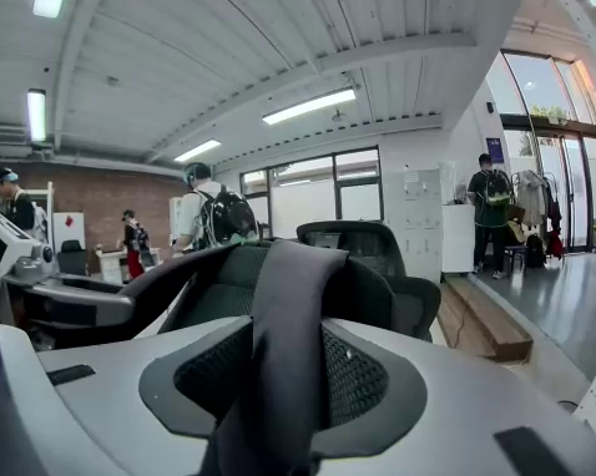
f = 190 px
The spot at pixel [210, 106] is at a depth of 7.5 feet.
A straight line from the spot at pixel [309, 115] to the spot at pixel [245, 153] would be 7.3 feet long.
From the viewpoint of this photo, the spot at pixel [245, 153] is 14.7 feet away.
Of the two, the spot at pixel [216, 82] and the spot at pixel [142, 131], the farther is the spot at pixel [142, 131].
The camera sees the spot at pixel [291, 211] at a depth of 15.1 feet.
